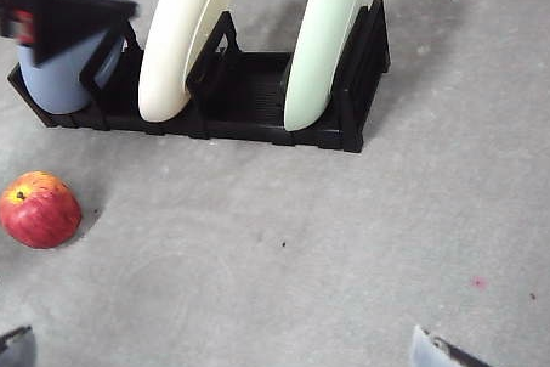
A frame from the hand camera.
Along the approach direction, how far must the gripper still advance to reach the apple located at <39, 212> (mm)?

Approximately 378mm.

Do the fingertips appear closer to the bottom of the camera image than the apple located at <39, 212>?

Yes.

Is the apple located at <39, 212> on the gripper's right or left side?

Left.

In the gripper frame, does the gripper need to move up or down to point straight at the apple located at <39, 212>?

Down.

